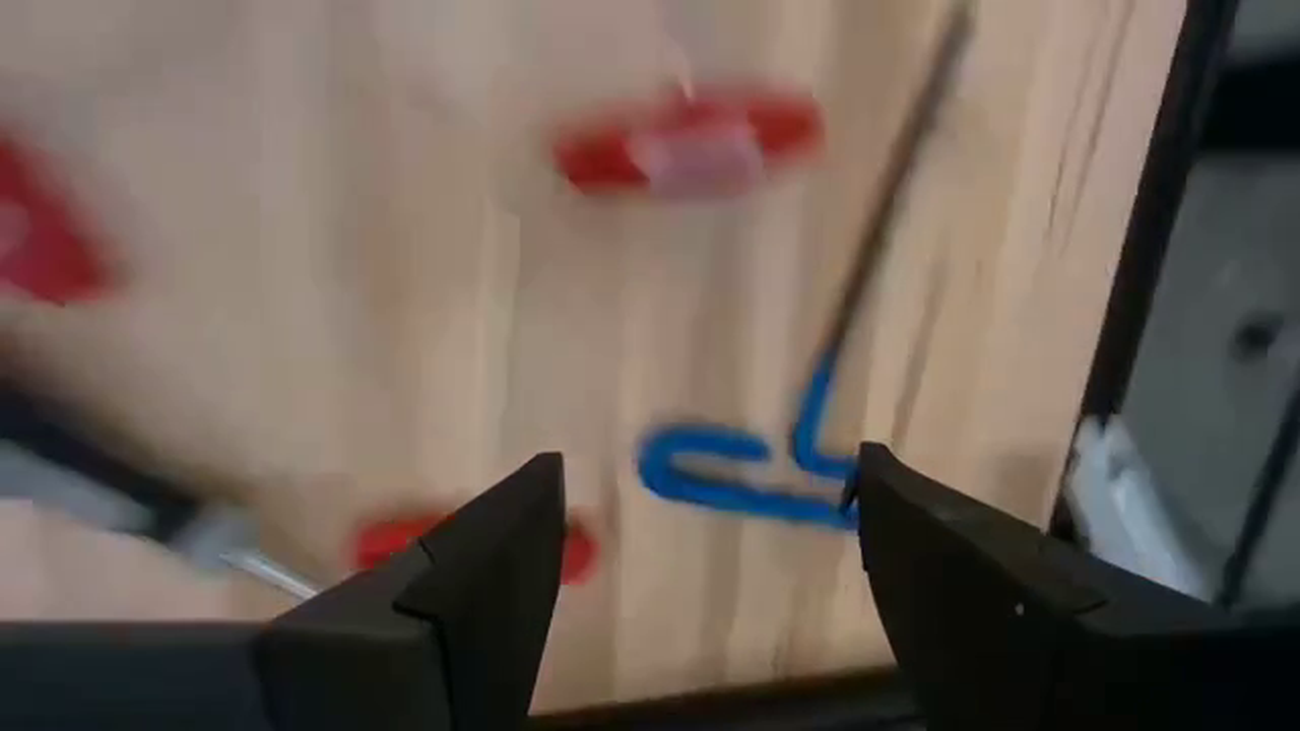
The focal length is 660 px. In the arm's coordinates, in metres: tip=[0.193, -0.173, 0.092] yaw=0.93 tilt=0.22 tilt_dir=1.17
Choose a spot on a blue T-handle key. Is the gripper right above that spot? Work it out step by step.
Blue T-handle key: pixel (756, 457)
Where the gripper would land: (616, 334)
Offset right in the picture ≈ 0.051 m
Offset up in the picture ≈ -0.050 m
Picture right, in the arm's axes = (cos(yaw), sin(yaw)) = (cos(0.93), sin(0.93)) = (0.598, 0.802)
Picture up, in the arm's axes = (-sin(yaw), cos(yaw)) = (-0.802, 0.598)
Move = offset right × picture right + offset up × picture up = 0.051 × (0.598, 0.802) + (-0.050) × (-0.802, 0.598) = (0.071, 0.011) m
New position = tip + move = (0.193, -0.173) + (0.071, 0.011) = (0.264, -0.162) m
Distance to move = √(0.071² + 0.011²) = 0.072 m
Lined up (within 0.02 m)? 0.072 ≥ 0.02, so no
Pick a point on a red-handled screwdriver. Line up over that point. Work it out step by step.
Red-handled screwdriver: pixel (687, 145)
Where the gripper would land: (616, 334)
Offset right in the picture ≈ 0.022 m
Offset up in the picture ≈ 0.058 m
Picture right, in the arm's axes = (cos(yaw), sin(yaw)) = (cos(0.93), sin(0.93)) = (0.598, 0.802)
Picture up, in the arm's axes = (-sin(yaw), cos(yaw)) = (-0.802, 0.598)
Move = offset right × picture right + offset up × picture up = 0.022 × (0.598, 0.802) + 0.058 × (-0.802, 0.598) = (-0.033, 0.052) m
New position = tip + move = (0.193, -0.173) + (-0.033, 0.052) = (0.160, -0.121) m
Distance to move = √((-0.033)² + 0.052²) = 0.062 m
Lined up to begin with (within 0.02 m)? 0.062 ≥ 0.02, so no
